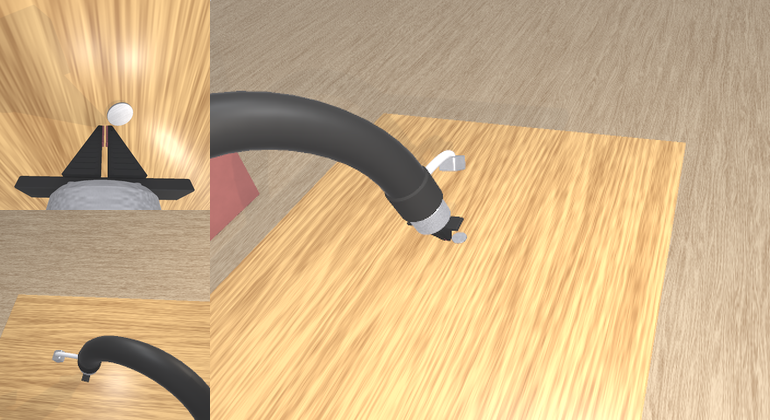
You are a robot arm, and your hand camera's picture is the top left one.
Find which of the coin near <120, 114> and the spot at pixel <104, 62> lies farther from the camera. The coin near <120, 114>
Find which of the spot at pixel <72, 95> and the spot at pixel <20, 0> lies farther from the camera. The spot at pixel <72, 95>
Find which of the spot at pixel <30, 141> and the spot at pixel <47, 72> lies farther from the camera. The spot at pixel <30, 141>
Need depth of the spot at pixel <165, 51> from the camera. 8.8 cm
